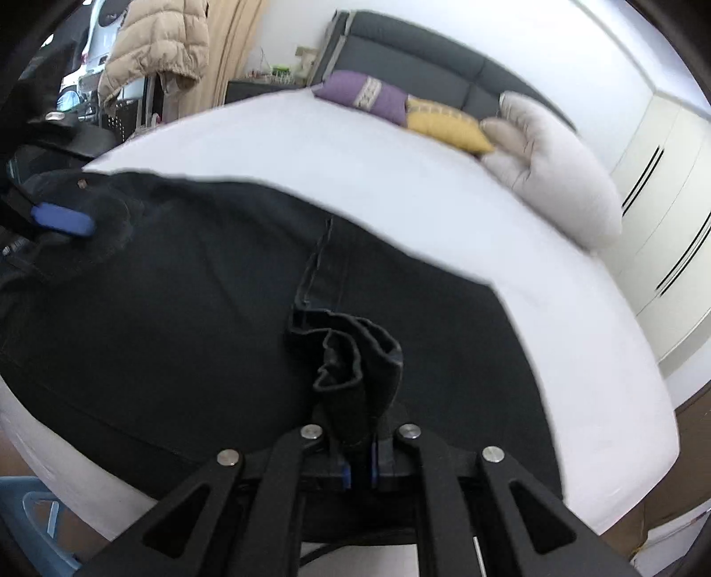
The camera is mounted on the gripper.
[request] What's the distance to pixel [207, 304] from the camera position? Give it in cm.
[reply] Depth: 16.6 centimetres.
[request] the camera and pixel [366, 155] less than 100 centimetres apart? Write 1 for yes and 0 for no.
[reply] 1
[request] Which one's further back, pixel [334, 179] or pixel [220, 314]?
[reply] It's pixel [334, 179].
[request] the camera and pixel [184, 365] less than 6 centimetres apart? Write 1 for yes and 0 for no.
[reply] 0
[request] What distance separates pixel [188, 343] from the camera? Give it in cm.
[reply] Maybe 14.5 centimetres.
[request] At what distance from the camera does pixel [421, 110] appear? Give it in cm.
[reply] 118.2 centimetres, roughly.
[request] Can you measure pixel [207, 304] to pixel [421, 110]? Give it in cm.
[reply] Just about 154.3 centimetres.
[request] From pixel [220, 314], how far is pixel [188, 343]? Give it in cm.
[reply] My estimate is 3.0 centimetres.
